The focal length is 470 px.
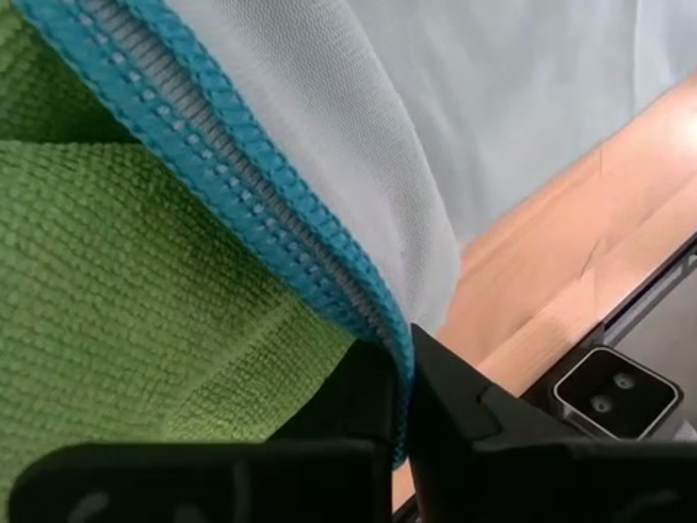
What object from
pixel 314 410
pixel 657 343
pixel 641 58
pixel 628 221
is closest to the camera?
pixel 314 410

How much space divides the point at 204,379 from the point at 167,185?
0.046m

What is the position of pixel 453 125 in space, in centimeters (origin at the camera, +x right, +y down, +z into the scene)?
(3.4, -4.4, 15.3)

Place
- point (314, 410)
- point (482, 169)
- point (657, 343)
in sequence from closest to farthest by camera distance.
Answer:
point (314, 410) < point (482, 169) < point (657, 343)

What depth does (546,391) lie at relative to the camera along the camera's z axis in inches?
9.26

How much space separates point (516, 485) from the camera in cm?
4.6

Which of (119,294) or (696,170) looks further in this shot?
(696,170)

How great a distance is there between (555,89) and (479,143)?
0.042 metres

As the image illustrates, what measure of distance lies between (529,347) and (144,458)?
21.8cm

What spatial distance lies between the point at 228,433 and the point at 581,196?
6.95 inches

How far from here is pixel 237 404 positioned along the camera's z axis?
0.381 ft

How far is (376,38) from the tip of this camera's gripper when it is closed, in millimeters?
82

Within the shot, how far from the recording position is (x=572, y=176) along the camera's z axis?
199mm

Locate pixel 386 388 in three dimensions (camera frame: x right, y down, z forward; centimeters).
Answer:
(0.6, 2.0, 7.4)

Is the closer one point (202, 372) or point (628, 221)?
point (202, 372)

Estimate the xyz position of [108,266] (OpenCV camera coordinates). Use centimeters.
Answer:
(-4.4, 0.1, 8.6)

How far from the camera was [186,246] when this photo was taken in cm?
9.5

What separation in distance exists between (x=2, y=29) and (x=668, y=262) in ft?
1.089

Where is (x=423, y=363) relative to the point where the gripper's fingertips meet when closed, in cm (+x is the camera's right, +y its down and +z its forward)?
(0.3, -0.2, -2.6)

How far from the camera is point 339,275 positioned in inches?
3.46

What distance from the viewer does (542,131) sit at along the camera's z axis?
0.178 m

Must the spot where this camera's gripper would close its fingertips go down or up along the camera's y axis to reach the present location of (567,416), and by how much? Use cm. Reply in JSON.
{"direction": "down", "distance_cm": 5.4}

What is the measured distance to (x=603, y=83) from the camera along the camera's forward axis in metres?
0.189

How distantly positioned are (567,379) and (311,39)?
0.207 meters

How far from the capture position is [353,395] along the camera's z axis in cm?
7.0

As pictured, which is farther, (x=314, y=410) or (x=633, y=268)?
(x=633, y=268)

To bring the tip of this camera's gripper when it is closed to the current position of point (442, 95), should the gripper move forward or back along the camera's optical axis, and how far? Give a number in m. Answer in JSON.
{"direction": "forward", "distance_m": 0.037}
